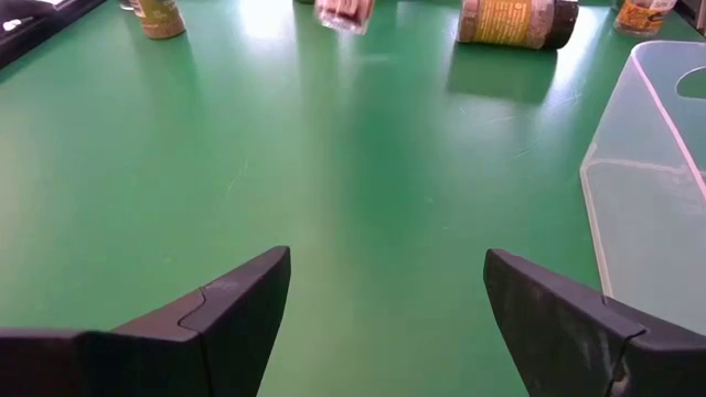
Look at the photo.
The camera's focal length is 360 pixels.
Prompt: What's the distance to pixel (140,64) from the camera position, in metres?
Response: 0.361 metres

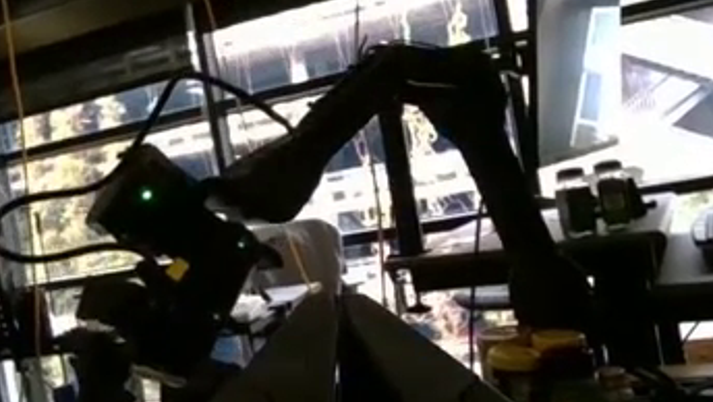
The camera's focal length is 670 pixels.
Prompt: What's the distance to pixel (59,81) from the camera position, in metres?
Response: 3.428 metres

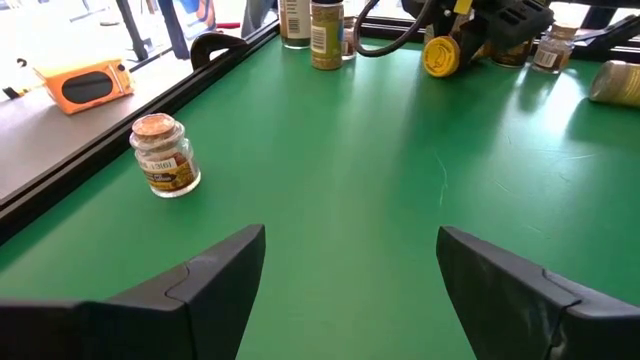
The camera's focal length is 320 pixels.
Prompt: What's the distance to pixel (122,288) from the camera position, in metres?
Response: 0.205 metres

